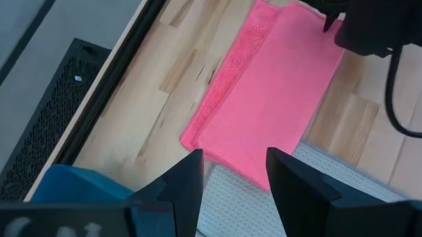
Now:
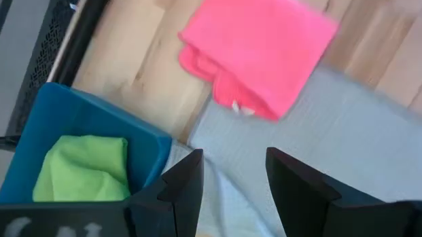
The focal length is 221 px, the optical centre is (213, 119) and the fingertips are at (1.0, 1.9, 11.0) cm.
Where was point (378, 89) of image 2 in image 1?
[359, 167]
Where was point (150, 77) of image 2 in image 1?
[152, 152]
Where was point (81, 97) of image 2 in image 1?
[83, 177]
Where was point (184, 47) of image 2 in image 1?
[185, 128]
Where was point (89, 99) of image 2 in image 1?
[90, 178]
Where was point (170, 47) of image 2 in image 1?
[172, 126]
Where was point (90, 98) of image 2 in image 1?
[91, 176]
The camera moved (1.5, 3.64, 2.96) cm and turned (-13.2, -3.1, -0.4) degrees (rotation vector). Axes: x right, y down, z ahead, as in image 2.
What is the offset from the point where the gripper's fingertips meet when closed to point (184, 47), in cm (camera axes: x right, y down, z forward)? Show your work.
Same point in image 1: (185, 128)
Lens distortion: small
Corrected for the turn = (185, 128) rotated by (13.2, 3.1, 0.4) degrees = (197, 76)
Parallax in y = 76 − 47 = 29 px
Pixels from centre = 76 − 119 = -43 px
Depth = (focal length × move down − pixels from centre × move ahead) ÷ parallax = (221 × 3.64 − (-43) × 2.96) ÷ 29 = (804.44 − (-127.28)) ÷ 29 = 931.72 ÷ 29 = 32.1 cm
Right of the camera = (x − centre x) × depth ÷ focal length = (184 − 213) × 32.1 ÷ 221 = -4.2 cm
Down from the camera = (y − centre y) × depth ÷ focal length = (47 − 119) × 32.1 ÷ 221 = -10.5 cm
From the fingertips = (right, down, depth) − fingertips = (-4.2, -10.5, 32.1) − (1.0, 1.9, 11.0) = (-5.2, -12.4, 21.1) cm
If I closed now, would that point be between the fingertips? no
